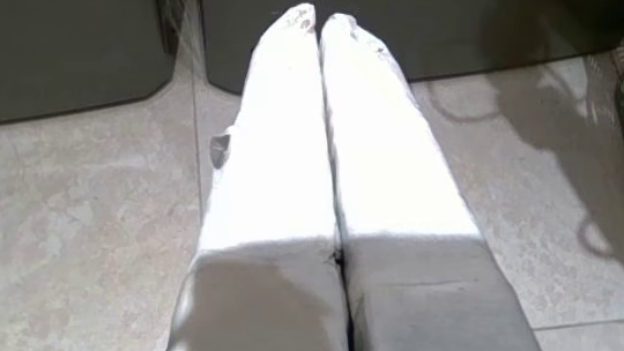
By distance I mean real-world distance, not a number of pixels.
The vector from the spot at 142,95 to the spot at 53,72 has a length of 155 millimeters.
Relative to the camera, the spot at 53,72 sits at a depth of 990 millimeters.
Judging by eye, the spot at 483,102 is 1172 millimeters from the camera.
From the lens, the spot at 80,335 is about 993 millimeters away.
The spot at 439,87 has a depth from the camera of 1173 millimeters.
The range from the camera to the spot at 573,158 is 1145 millimeters.
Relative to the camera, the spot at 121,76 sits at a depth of 1048 millimeters.
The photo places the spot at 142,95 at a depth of 1112 millimeters.
